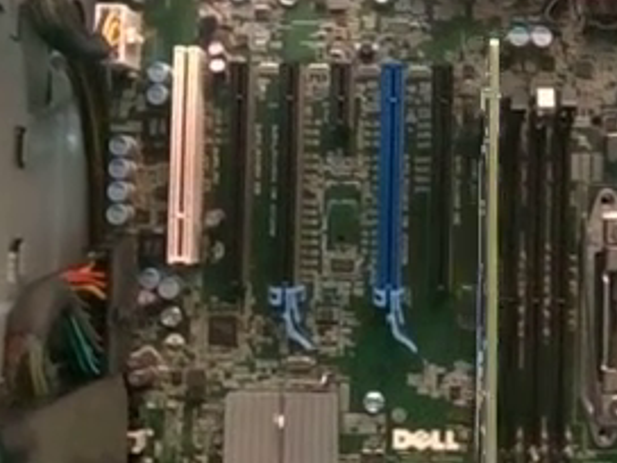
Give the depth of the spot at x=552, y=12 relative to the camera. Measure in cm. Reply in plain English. The camera is 35.0 centimetres from the spot at x=552, y=12.
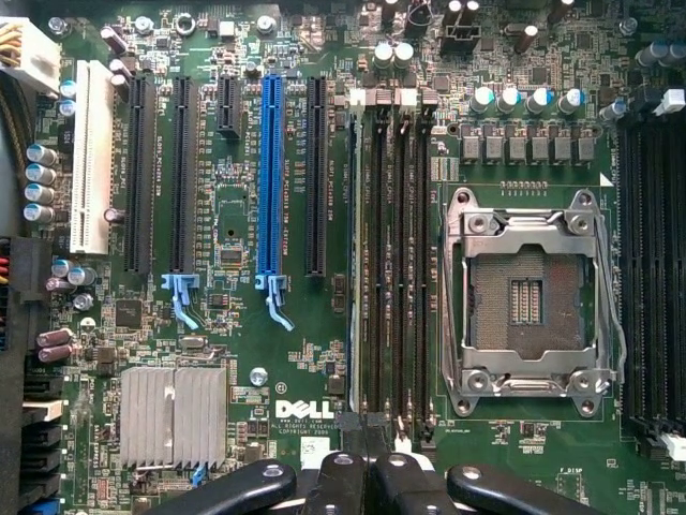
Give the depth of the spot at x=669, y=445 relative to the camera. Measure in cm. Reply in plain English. The camera is 17.5 centimetres from the spot at x=669, y=445.
